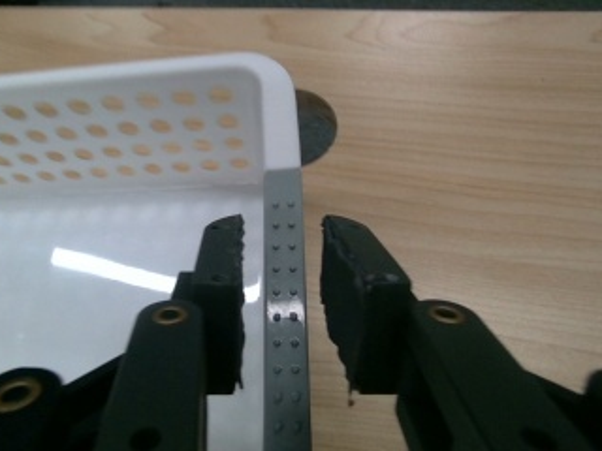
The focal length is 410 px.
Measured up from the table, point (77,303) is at 2.2 centimetres.
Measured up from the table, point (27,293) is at 2.5 centimetres.
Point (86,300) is 2.1 centimetres above the table.
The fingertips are 7.4 centimetres off the table.
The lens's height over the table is 18.1 centimetres.
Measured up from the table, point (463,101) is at 0.0 centimetres.
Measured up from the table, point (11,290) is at 2.6 centimetres.
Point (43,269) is 2.6 centimetres above the table.
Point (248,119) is 4.5 centimetres above the table.
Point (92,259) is 2.2 centimetres above the table.
